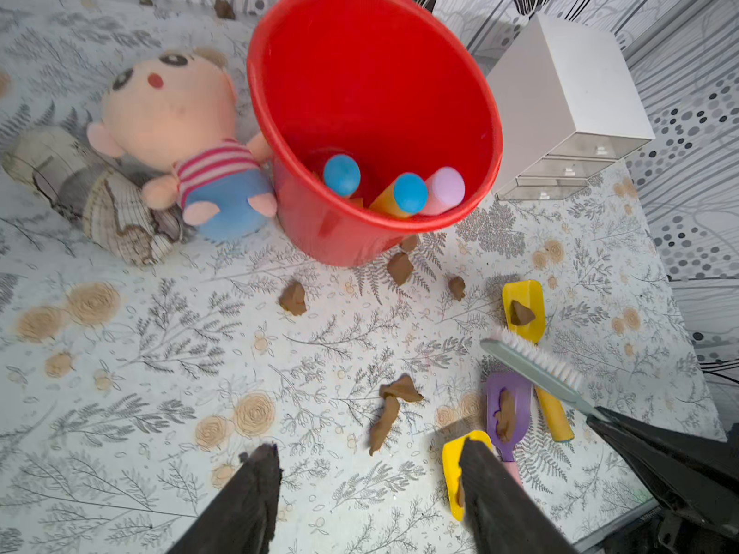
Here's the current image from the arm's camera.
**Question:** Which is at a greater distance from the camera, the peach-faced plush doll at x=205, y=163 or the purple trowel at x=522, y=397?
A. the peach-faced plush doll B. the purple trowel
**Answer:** B

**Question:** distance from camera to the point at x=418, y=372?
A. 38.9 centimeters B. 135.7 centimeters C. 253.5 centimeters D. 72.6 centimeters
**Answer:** A

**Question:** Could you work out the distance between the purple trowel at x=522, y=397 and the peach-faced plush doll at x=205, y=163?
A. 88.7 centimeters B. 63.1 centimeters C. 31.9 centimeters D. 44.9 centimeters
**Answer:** D

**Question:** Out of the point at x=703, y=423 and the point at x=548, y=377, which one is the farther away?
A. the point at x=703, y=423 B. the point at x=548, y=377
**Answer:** A

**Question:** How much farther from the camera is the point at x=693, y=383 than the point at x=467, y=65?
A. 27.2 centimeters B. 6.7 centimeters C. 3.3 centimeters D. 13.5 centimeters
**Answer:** A

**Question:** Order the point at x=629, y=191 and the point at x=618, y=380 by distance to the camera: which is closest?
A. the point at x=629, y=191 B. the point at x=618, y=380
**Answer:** B

